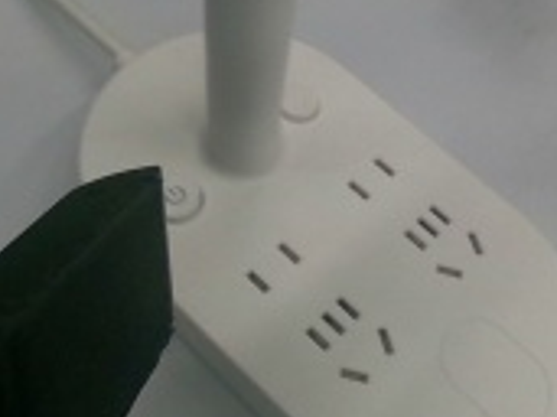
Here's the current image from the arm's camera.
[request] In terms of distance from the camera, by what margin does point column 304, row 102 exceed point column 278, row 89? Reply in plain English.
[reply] Approximately 4.1cm.
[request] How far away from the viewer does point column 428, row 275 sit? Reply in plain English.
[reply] Point column 428, row 275 sits about 21.2cm away.
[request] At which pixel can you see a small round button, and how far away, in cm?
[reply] column 184, row 200, 21.7cm
